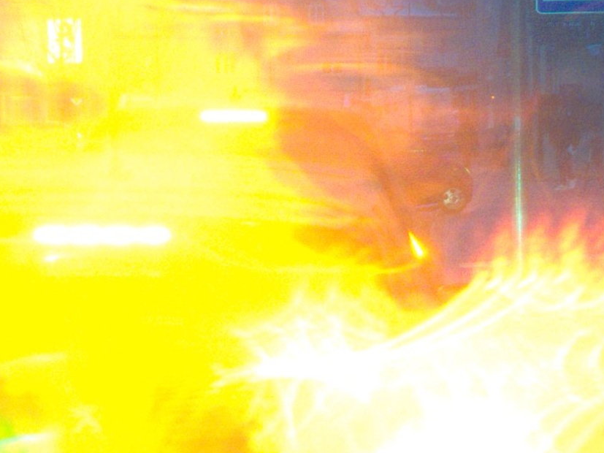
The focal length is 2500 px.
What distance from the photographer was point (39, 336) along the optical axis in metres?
4.58

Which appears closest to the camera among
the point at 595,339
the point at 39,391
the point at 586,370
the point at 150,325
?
the point at 39,391

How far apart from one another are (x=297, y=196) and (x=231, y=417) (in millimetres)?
988

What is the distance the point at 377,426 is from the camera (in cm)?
447

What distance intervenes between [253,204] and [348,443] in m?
0.83

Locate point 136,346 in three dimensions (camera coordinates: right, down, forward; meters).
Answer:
(-0.30, 0.22, 4.59)

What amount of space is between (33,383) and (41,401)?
0.17 metres

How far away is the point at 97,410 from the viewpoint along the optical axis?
14.2 feet

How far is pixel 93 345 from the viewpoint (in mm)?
4575

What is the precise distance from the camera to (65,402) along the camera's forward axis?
14.5ft

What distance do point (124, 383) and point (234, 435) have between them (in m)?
0.24

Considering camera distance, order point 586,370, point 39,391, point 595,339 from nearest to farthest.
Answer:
point 39,391 → point 586,370 → point 595,339

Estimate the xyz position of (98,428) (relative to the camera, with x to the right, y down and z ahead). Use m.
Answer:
(-0.35, 0.34, 4.31)

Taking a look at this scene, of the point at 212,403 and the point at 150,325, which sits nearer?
the point at 212,403

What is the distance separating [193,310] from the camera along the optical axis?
462 cm

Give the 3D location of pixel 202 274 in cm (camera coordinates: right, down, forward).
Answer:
(-19, 9, 475)

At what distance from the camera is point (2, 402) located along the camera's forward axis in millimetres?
4278

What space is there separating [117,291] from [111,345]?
0.11 metres

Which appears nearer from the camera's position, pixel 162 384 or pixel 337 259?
pixel 162 384

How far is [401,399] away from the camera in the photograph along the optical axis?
14.7 feet

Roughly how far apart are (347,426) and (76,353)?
1.69 ft

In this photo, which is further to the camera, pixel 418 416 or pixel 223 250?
pixel 223 250

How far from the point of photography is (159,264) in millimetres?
4695
